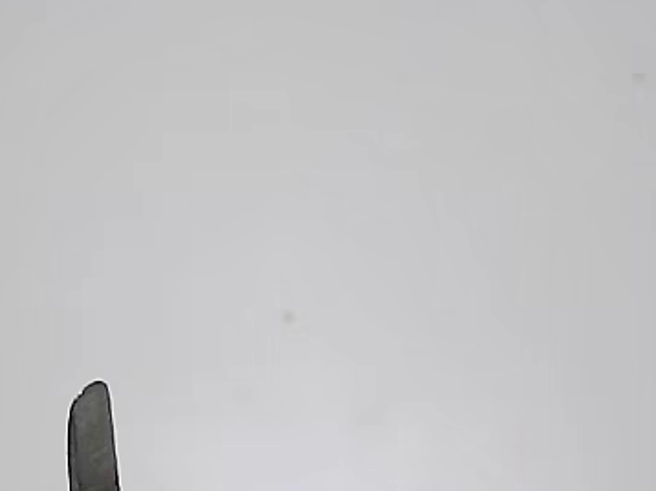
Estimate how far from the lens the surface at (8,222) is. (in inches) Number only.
12.7
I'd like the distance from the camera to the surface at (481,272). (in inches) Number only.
12.4
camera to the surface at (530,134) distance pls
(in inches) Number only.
13.1
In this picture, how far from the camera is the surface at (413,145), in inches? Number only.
13.1
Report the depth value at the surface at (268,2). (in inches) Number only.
14.0
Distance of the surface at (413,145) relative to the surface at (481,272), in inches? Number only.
1.6
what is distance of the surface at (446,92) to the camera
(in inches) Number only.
13.4
